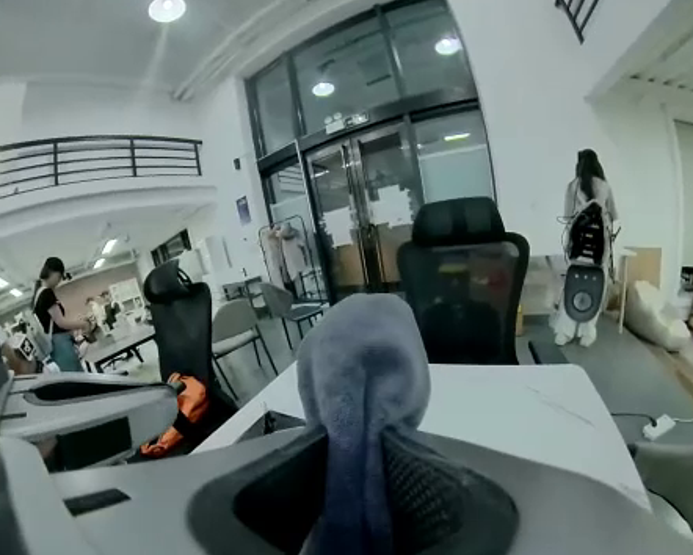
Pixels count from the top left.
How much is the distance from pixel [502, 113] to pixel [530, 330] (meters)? 2.31 m
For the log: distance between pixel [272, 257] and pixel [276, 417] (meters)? 3.61 m
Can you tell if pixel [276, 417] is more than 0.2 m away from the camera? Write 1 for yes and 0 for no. 1
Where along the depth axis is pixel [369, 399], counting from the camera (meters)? 0.09 m
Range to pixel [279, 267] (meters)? 3.81 m
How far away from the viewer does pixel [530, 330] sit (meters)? 1.97 m
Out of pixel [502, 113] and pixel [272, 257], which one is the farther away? pixel [272, 257]
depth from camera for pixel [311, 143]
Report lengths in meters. 3.38 m
